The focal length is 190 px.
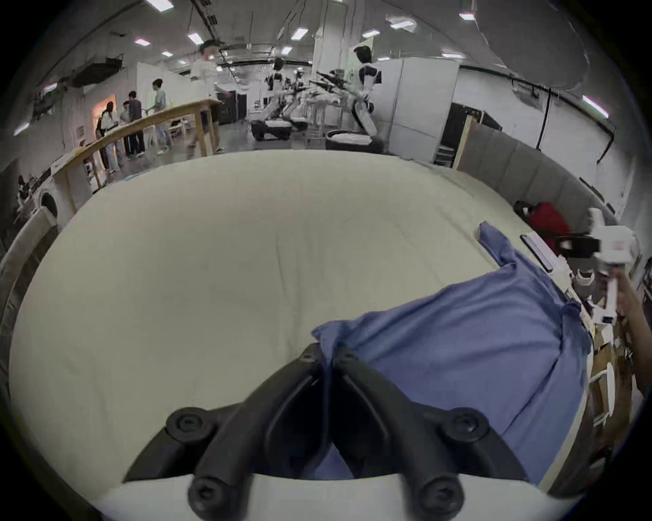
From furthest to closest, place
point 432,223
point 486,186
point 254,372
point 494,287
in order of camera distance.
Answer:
point 486,186 > point 432,223 > point 494,287 > point 254,372

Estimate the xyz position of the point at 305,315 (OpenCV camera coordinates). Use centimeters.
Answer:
(-2.0, 5.4, 18.4)

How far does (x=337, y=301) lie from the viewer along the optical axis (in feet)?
0.66

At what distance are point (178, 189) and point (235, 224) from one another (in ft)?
0.92

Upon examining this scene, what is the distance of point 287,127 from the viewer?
9.022 feet

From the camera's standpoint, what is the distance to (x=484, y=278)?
245mm

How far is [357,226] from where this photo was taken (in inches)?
12.22

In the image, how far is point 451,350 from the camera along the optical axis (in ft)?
0.50

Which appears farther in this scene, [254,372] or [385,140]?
[385,140]

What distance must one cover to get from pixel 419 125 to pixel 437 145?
43.4cm

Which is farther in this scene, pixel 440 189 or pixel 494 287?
pixel 440 189

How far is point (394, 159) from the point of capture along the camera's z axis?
774 millimetres

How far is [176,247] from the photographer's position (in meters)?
0.23

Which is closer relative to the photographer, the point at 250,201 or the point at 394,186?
the point at 250,201

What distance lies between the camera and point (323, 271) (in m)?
0.23

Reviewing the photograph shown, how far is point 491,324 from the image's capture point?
172 mm

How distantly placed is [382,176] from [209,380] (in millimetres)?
612

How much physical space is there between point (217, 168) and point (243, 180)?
181mm

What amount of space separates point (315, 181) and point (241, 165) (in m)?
0.27

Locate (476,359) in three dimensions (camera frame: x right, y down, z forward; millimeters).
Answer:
(155, 102, 143)

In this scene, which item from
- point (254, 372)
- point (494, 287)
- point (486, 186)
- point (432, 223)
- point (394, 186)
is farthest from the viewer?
point (486, 186)

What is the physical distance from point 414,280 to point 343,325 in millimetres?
125

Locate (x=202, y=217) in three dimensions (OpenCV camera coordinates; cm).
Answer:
(-21.7, -7.7, 29.0)
